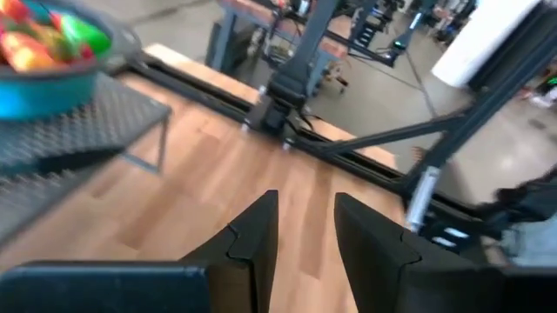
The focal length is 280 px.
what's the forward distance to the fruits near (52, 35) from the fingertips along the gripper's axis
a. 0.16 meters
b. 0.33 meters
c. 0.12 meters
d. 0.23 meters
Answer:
d.
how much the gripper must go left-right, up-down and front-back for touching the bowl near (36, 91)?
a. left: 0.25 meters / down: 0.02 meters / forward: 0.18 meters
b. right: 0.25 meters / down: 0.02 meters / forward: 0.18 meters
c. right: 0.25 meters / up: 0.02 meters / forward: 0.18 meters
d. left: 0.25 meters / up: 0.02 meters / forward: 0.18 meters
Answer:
d.
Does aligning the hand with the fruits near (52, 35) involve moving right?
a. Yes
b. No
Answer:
b.
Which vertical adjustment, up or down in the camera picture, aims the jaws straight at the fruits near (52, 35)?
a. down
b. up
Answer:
b.
